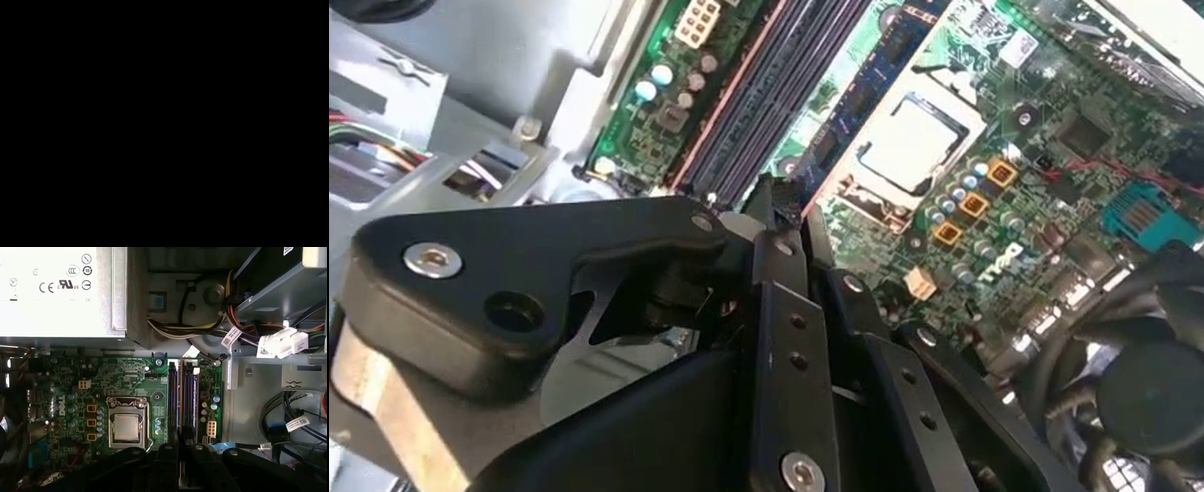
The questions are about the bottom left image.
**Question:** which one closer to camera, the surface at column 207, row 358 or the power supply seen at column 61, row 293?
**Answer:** The power supply seen at column 61, row 293.

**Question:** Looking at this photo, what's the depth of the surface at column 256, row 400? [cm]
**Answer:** Approximately 27.1 cm.

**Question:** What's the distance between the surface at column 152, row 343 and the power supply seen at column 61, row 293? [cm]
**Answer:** Approximately 15.8 cm.

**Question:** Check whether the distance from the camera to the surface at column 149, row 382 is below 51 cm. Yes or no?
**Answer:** Yes.

